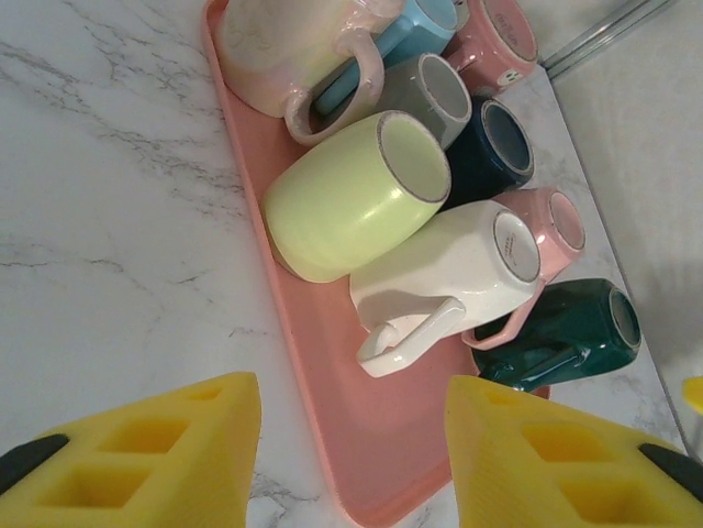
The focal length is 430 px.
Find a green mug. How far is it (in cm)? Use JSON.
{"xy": [369, 186], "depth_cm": 22.1}
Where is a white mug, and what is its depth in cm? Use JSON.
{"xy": [467, 268], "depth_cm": 23.6}
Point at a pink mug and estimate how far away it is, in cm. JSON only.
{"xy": [550, 215], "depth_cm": 29.6}
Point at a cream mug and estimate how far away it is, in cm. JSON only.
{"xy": [279, 46], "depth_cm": 26.5}
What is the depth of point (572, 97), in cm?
78.0
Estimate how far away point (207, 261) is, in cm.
25.4
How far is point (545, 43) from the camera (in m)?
0.74
